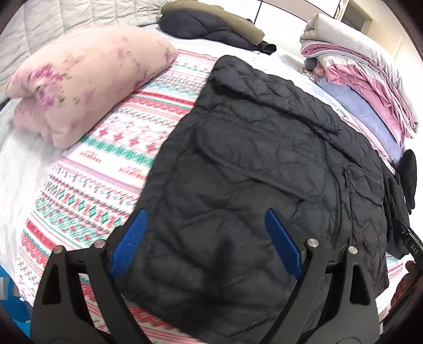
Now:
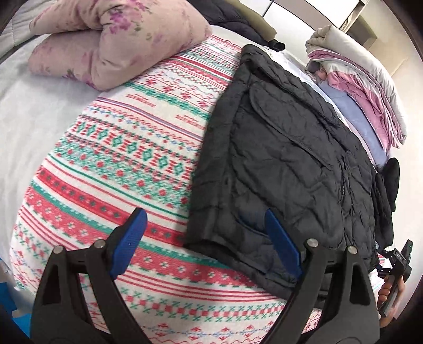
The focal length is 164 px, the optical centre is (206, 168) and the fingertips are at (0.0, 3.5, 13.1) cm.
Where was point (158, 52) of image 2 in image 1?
[98, 106]
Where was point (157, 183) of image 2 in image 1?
[99, 236]
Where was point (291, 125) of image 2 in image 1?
[253, 156]
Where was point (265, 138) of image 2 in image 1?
[206, 184]
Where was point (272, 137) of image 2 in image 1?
[221, 179]
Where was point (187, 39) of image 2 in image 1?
[136, 75]
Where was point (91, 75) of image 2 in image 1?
[51, 138]
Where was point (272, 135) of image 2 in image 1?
[221, 176]
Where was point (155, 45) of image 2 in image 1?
[89, 103]
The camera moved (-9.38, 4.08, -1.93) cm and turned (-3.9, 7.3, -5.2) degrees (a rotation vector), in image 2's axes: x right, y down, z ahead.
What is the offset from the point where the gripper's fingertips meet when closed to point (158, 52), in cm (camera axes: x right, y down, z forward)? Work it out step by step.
Match in image 1: (98, 106)
Lens distortion: too large to triangulate
Depth by eye ≈ 16.6 cm
Right of the camera ≈ -6.1 cm
Down from the camera ≈ -15.0 cm
Offset = (right, down, depth) − fingertips = (-6.1, -15.0, 16.6) − (0.0, 3.5, 13.1) = (-6.1, -18.5, 3.5) cm
Between the fingers? no
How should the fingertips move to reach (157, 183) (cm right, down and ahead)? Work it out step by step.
Match in image 1: (99, 236)
Lens distortion: too large to triangulate
Depth by eye ≈ 14.4 cm
Right of the camera = (x − centre x) × depth ÷ focal length = (157 − 206) × 14.4 ÷ 164 = -4.3 cm
Down from the camera = (y − centre y) × depth ÷ focal length = (183 − 168) × 14.4 ÷ 164 = 1.3 cm
Offset = (right, down, depth) − fingertips = (-4.3, 1.3, 14.4) − (0.0, 3.5, 13.1) = (-4.3, -2.2, 1.3) cm
Between the fingers? no
